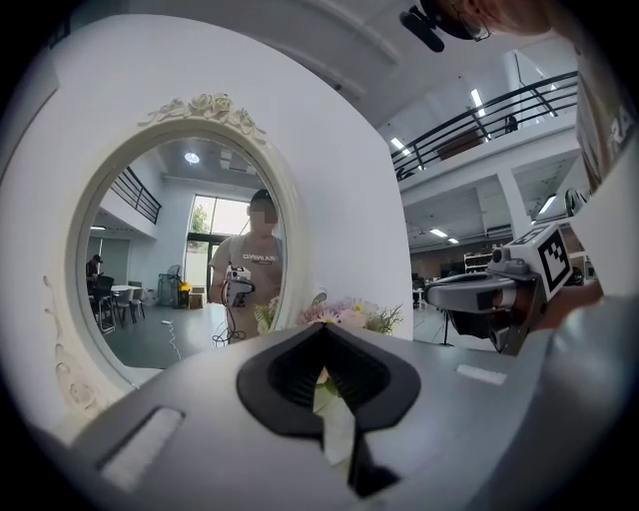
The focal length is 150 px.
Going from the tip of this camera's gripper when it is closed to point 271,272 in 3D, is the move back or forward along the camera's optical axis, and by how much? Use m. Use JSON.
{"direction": "forward", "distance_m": 0.172}

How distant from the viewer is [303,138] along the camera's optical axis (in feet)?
1.25

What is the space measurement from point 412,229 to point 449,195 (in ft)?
6.39

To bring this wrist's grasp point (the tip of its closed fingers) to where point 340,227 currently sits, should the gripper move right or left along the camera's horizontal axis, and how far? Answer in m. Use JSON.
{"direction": "right", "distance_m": 0.045}

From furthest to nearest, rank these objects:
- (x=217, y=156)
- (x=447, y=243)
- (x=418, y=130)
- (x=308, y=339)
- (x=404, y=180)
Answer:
(x=447, y=243) → (x=418, y=130) → (x=404, y=180) → (x=217, y=156) → (x=308, y=339)

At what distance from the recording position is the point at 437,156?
1976 mm

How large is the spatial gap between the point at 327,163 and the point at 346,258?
30.0 cm

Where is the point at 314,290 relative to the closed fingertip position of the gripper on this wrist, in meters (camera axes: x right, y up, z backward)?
(-0.025, -0.025, -0.198)

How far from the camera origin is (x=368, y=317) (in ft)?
0.73

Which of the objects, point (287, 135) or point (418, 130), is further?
point (418, 130)

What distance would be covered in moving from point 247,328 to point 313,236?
9.57 inches

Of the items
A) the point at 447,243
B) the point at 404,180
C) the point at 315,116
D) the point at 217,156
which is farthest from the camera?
the point at 447,243

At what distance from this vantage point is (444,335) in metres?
2.08

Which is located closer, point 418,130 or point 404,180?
point 404,180

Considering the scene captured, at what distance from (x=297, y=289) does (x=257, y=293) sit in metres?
0.08

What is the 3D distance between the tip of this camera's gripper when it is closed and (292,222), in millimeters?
225

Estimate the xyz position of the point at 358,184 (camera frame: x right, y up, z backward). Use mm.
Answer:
(133, 251, -508)

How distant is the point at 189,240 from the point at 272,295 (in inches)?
7.57

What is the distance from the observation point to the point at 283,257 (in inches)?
11.59

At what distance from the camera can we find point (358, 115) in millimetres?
665

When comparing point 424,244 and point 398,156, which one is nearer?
point 398,156

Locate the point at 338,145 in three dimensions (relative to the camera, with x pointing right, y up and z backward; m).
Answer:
(0.061, 0.393, -0.476)

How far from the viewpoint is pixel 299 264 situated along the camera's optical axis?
0.29 m

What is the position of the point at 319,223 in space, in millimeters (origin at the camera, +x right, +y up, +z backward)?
(-6, 77, -378)

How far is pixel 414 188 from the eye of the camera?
7.531ft

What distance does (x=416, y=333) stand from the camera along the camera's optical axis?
8.421 feet

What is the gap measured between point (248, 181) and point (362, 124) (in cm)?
77.2
